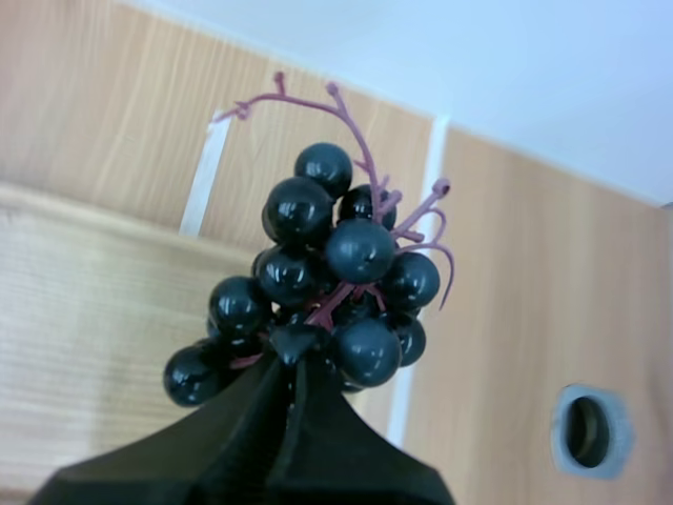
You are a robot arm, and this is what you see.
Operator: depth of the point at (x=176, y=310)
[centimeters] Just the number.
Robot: 24.3
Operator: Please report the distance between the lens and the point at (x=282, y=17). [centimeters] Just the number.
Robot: 26.2
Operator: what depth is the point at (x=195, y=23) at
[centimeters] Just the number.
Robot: 28.3
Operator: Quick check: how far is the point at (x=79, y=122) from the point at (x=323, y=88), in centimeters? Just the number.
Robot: 16.6
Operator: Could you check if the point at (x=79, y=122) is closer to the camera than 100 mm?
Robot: no
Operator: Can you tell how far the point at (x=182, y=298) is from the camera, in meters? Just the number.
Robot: 0.245
